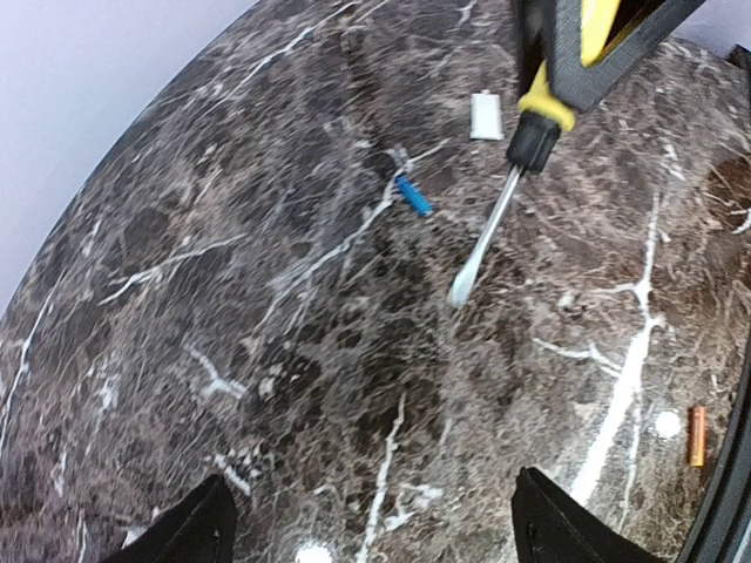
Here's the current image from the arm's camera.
Input: When painting this scene from back to front, would the orange battery at pixel (x=697, y=452) be painted before the yellow handle at pixel (x=599, y=14)?
[A] yes [B] no
Output: A
Input: Panning a tight window horizontally from the screwdriver at pixel (x=546, y=116) toward the orange battery at pixel (x=697, y=452): is that a pan to the right or left?
[A] right [B] left
Output: A
Input: If the orange battery at pixel (x=697, y=452) were pushed sideways until it fit snugly against the screwdriver at pixel (x=546, y=116), which way would it travel in the photo, right or left?
[A] left [B] right
Output: A
